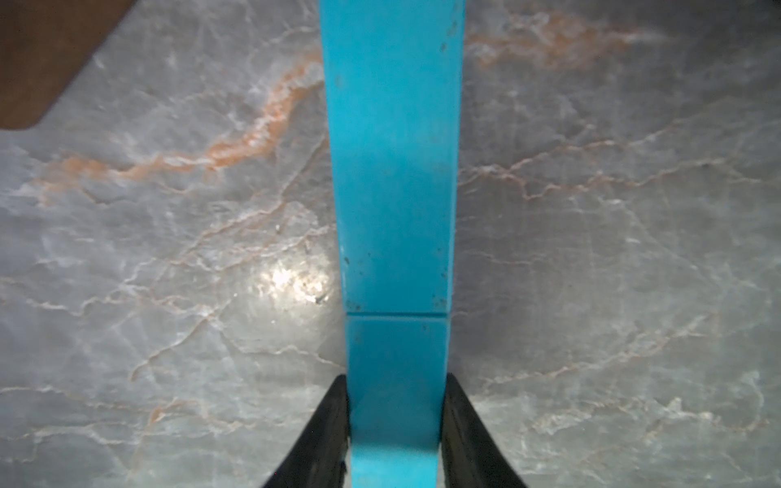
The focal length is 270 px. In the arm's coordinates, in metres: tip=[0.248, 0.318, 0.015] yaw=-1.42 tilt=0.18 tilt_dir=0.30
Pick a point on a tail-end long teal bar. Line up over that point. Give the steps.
Tail-end long teal bar: at (397, 270)
Going straight down, the gripper lands at: (392, 394)
Offset right in the picture ≈ 0.001 m
Offset up in the picture ≈ 0.048 m
Picture right, in the arm's axes = (cos(yaw), sin(yaw)) = (cos(-1.42), sin(-1.42)) = (0.150, -0.989)
Picture up, in the arm's axes = (-sin(yaw), cos(yaw)) = (0.989, 0.150)
Move = offset right · picture right + offset up · picture up = 0.001 · (0.150, -0.989) + 0.048 · (0.989, 0.150) = (0.048, 0.006) m
Target = tip + move = (0.248, 0.318) + (0.048, 0.006) = (0.296, 0.324) m
Distance to move = √(0.048² + 0.006²) = 0.048 m
Lined up before moving (within 0.02 m)? 0.048 ≥ 0.02, so no
